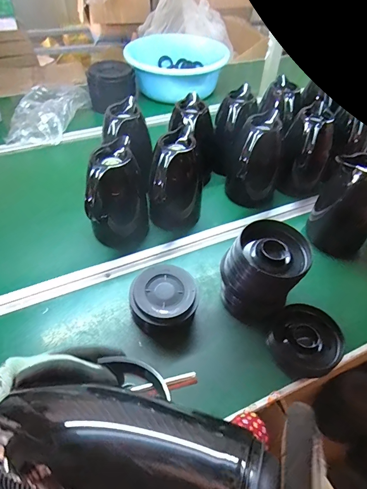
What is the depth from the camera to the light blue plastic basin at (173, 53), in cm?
124.3
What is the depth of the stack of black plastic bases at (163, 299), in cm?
60.3
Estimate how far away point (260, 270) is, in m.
0.53
